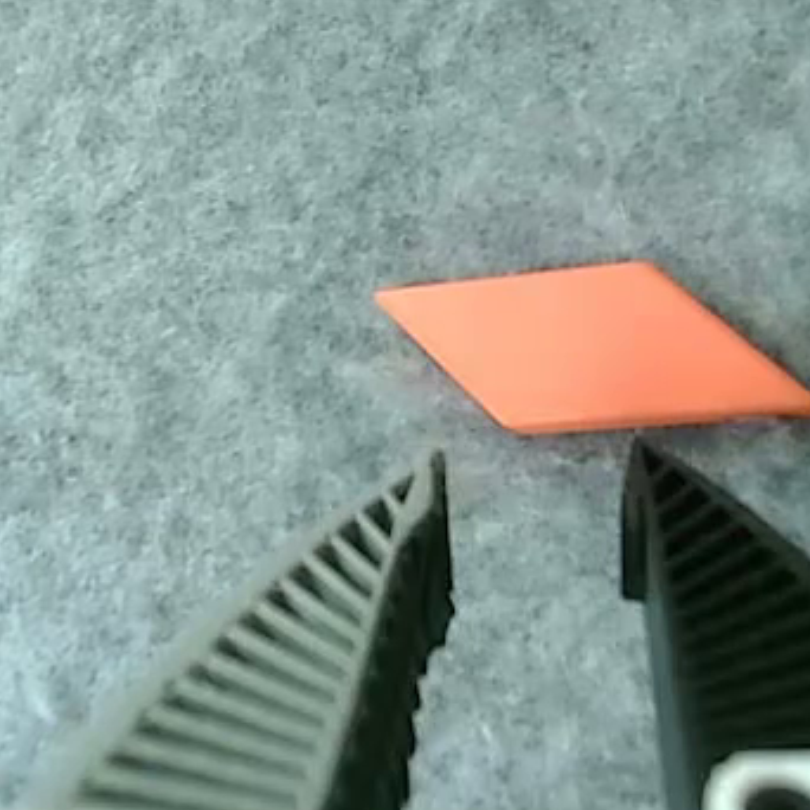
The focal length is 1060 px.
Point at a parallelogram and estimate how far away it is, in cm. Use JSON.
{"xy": [593, 344], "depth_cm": 15.8}
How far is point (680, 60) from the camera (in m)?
0.173
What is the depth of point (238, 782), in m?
0.080
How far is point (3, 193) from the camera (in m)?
0.216
